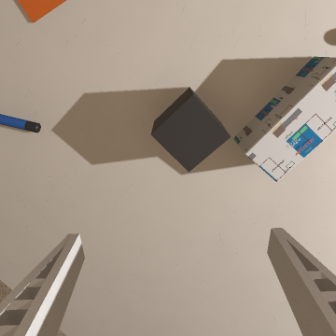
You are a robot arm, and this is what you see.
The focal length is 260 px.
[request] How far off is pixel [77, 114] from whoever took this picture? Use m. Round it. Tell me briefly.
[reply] The depth of pixel [77, 114] is 0.27 meters.
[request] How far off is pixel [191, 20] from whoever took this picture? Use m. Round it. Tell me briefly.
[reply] The depth of pixel [191, 20] is 0.23 meters.
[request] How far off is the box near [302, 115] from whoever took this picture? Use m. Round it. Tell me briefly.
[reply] The depth of the box near [302, 115] is 0.22 meters.
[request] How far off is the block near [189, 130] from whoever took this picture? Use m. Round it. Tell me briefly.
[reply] The depth of the block near [189, 130] is 0.22 meters.
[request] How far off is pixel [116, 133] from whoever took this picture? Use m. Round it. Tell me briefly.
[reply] The depth of pixel [116, 133] is 0.27 meters.
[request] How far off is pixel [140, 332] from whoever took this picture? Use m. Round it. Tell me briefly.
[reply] The depth of pixel [140, 332] is 0.41 meters.
